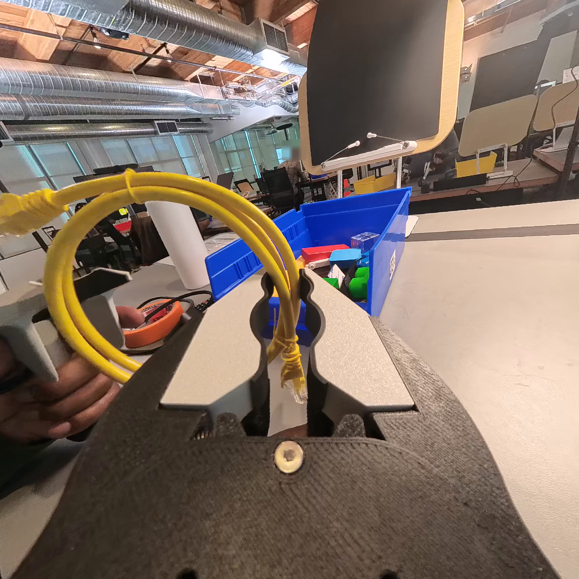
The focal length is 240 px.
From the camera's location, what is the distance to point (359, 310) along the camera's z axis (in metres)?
0.098

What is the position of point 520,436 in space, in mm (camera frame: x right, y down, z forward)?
(144, 92, 152)

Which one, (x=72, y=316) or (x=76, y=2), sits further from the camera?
(x=76, y=2)

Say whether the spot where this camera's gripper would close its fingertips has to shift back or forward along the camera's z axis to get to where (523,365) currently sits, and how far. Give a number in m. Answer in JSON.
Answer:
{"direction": "forward", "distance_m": 0.039}

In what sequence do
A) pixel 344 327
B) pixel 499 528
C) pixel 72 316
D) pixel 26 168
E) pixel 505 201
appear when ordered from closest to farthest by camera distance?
1. pixel 499 528
2. pixel 344 327
3. pixel 72 316
4. pixel 505 201
5. pixel 26 168

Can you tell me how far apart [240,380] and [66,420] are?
21.3 cm

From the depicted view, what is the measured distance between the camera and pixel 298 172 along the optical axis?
4049 mm

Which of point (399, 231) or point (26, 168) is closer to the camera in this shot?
point (399, 231)

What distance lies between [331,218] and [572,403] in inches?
15.85

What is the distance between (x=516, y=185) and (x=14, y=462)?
1.843 meters

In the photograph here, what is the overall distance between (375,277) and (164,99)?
21.109ft

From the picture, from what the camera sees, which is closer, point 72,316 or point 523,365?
point 72,316

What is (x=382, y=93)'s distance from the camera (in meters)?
0.496

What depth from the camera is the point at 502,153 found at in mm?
1434

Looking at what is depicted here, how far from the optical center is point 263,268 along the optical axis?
12.5cm

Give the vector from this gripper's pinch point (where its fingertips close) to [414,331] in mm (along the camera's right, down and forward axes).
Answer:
(131, 59, 100)

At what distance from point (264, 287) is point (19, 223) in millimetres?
100

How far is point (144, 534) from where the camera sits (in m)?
0.041

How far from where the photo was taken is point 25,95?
11.996 feet

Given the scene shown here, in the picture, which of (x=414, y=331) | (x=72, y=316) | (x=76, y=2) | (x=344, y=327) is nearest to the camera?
(x=344, y=327)

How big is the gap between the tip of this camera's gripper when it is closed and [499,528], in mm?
129

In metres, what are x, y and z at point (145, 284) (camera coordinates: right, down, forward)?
(-0.370, -0.012, 0.626)

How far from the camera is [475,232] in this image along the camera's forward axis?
42.8 cm

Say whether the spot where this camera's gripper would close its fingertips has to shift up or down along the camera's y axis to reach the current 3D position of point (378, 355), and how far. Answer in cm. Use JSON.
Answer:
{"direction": "down", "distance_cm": 3.6}

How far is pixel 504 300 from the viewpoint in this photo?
26.2 cm

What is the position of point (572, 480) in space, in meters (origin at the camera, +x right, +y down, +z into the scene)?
(0.150, 0.101, 0.128)

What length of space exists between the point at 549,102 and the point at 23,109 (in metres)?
6.140
